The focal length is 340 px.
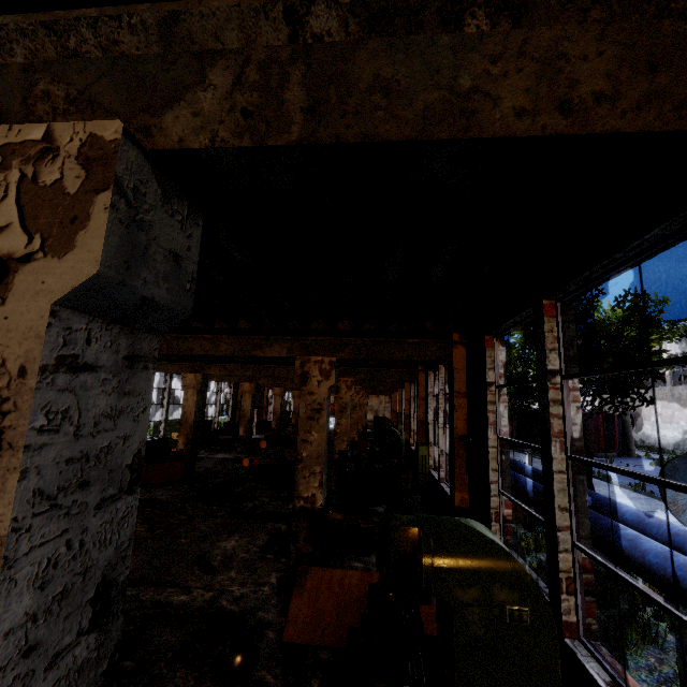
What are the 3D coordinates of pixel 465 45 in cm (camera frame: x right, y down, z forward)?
(40, -97, 112)

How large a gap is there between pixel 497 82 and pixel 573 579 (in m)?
4.00

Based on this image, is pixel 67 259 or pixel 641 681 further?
pixel 641 681

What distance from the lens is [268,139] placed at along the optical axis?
1.25m

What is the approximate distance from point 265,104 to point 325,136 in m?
0.24

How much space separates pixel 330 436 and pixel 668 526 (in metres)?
26.3

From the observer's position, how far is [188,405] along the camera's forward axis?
43.8 ft

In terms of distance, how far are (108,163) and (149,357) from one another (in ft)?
2.53

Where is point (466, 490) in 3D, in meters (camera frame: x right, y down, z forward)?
(2.28, 2.72, 6.38)

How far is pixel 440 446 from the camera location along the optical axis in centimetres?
939

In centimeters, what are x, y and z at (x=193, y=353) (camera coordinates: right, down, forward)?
(-327, 22, 749)

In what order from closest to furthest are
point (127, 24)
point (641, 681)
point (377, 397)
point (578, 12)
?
point (578, 12), point (127, 24), point (641, 681), point (377, 397)

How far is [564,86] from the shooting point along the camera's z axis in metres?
1.12

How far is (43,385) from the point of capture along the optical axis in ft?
3.43

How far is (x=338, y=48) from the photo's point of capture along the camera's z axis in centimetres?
116

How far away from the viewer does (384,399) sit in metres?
41.8

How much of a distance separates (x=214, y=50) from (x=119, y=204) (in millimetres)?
636

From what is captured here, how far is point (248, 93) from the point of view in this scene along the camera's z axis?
1.22 meters

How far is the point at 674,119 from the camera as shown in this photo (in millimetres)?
1106

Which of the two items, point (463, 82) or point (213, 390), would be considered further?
point (213, 390)

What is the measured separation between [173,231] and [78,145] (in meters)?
0.39

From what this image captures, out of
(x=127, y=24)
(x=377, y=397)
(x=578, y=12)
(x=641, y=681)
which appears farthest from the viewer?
(x=377, y=397)
